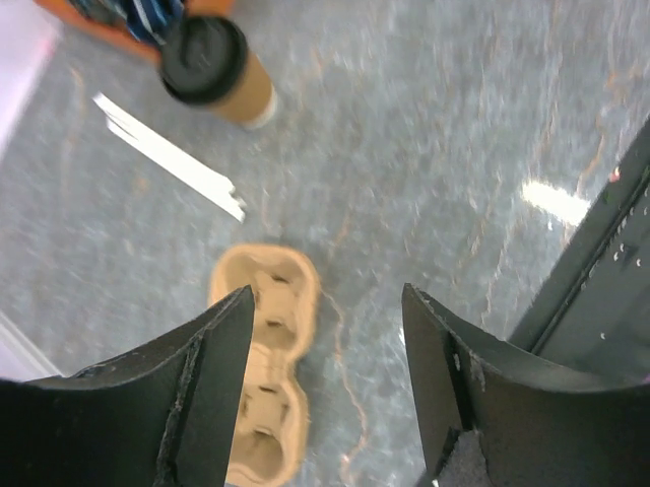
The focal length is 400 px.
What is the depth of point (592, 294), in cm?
32.5
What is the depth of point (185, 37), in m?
0.350
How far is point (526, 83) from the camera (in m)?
0.357
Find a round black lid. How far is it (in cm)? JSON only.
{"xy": [204, 53], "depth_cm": 34.4}
